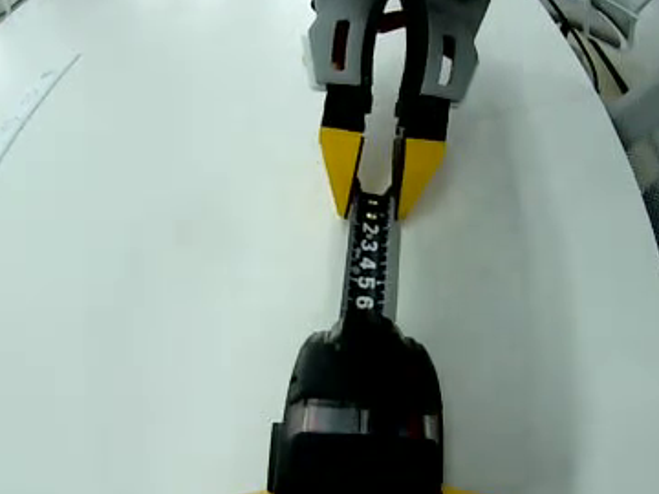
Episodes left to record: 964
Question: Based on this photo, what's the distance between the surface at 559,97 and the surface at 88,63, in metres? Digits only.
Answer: 0.505

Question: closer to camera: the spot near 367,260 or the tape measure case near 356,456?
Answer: tape measure case

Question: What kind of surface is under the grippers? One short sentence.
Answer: It's a smooth, plain white surface.

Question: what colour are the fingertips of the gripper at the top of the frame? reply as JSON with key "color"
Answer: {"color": "yellow"}

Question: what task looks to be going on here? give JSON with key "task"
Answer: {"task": "pulling out a tape measure with a gripper"}

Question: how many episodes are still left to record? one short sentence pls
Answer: There are 964 episodes left to record.

